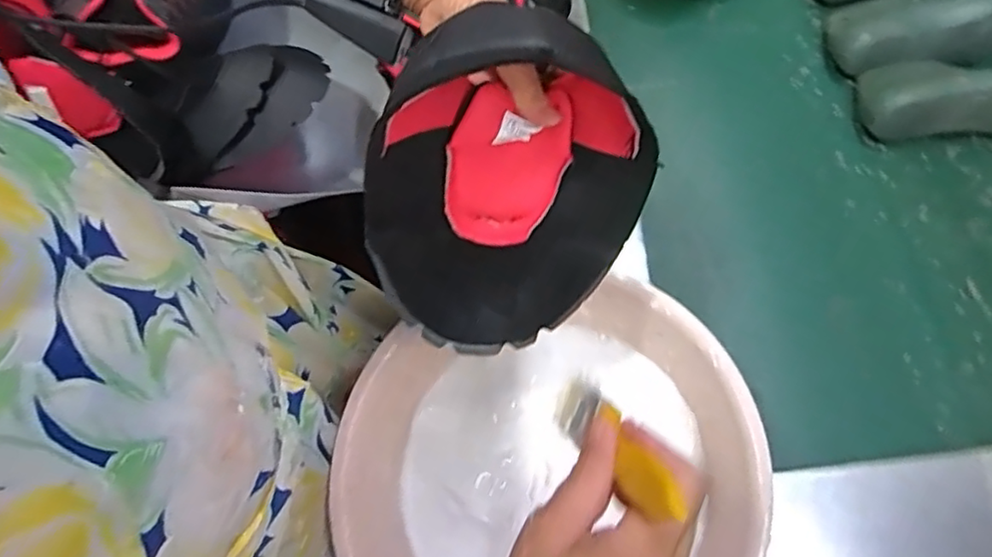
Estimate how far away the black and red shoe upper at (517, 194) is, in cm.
41.7
